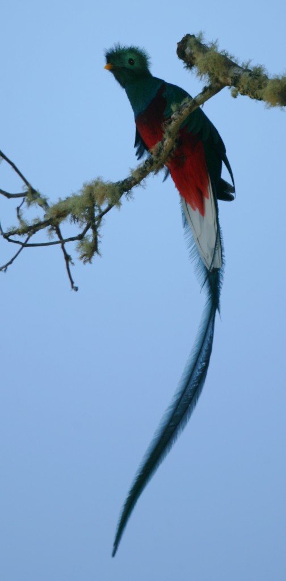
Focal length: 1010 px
The depth at the male resplendent quetzal near x=196, y=215 is 1.53m.
